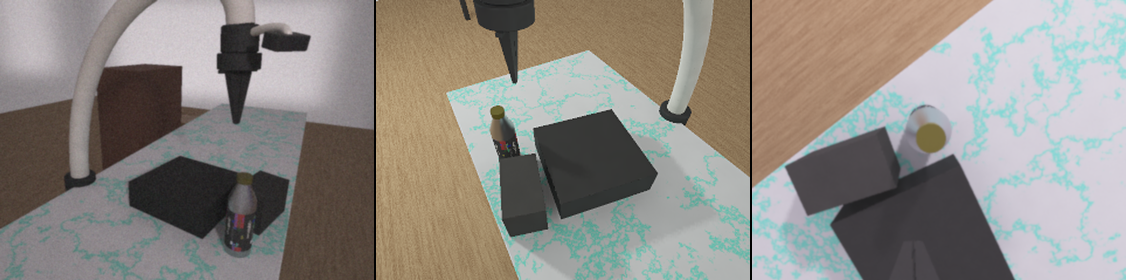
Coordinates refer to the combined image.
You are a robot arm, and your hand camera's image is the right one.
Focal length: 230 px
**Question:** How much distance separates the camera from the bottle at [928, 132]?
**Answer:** 0.227 metres

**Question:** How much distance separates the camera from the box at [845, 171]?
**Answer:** 0.305 metres

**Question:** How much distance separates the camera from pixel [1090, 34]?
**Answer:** 0.395 metres

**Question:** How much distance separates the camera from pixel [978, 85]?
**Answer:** 0.392 metres

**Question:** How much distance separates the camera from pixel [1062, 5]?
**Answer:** 0.382 metres

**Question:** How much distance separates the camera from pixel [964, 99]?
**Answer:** 0.394 metres

